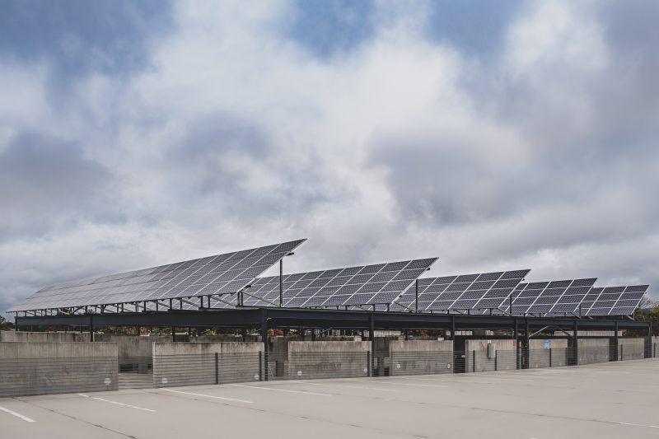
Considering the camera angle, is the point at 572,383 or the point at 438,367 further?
the point at 438,367

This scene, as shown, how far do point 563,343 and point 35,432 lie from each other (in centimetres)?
4553

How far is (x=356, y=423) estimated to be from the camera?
58.1 ft

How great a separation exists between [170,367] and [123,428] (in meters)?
13.7

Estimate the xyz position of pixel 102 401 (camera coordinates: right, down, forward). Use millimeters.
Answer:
(-8331, 6683, 23922)

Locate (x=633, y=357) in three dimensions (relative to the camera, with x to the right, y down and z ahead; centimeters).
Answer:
(2977, 1357, 6391)

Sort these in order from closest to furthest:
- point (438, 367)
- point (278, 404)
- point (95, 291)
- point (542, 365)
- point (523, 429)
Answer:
point (523, 429)
point (278, 404)
point (438, 367)
point (542, 365)
point (95, 291)

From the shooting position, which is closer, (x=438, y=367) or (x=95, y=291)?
(x=438, y=367)

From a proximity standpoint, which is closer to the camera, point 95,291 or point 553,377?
point 553,377

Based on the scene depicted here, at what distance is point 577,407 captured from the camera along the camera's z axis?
22328 millimetres

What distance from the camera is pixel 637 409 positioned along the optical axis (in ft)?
71.5

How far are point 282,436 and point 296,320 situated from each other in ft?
91.7

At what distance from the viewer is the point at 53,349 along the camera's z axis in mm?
27406

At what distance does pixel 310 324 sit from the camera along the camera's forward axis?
152 ft

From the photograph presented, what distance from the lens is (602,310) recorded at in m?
65.6

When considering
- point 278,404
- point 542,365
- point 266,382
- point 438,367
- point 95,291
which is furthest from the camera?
point 95,291

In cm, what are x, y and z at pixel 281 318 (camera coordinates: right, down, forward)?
(-270, 553, 3647)

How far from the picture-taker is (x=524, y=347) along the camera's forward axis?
4894 cm

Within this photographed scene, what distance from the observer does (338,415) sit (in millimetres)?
19422

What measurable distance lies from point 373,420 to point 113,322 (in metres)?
35.0

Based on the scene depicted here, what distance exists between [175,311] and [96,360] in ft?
39.0

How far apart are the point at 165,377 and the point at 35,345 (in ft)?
19.1

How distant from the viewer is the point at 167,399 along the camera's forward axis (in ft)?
80.3
